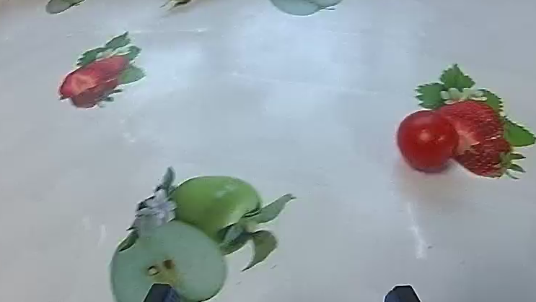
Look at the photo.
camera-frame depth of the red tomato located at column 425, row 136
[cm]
approximately 22.0 cm
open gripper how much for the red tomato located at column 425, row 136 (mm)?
approximately 32 mm
